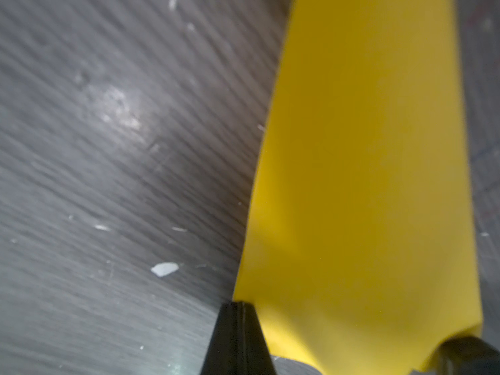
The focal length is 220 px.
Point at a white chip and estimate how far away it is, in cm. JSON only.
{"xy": [164, 270], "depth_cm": 8.0}
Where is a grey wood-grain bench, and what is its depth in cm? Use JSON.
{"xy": [44, 155], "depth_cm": 5.5}
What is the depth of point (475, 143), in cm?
6.1
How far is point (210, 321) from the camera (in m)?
0.10
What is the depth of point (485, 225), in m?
0.08
